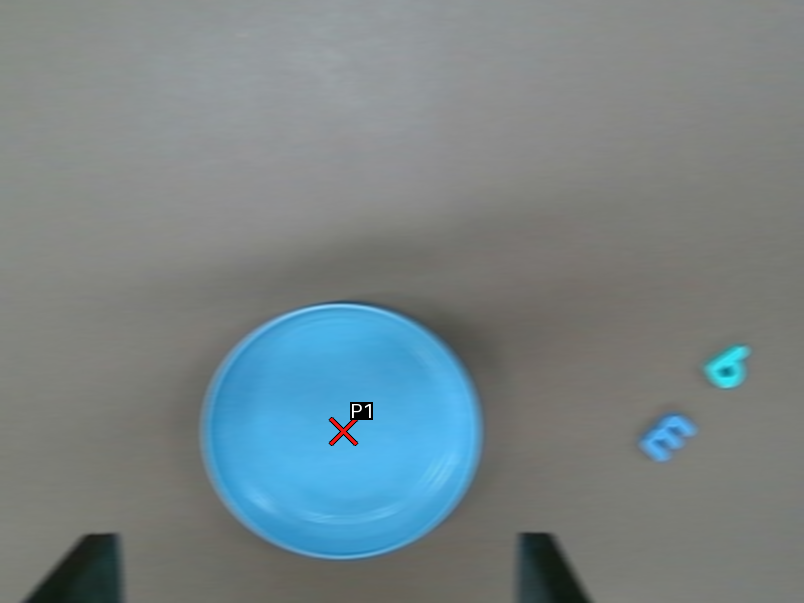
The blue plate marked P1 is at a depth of 0.506 m.
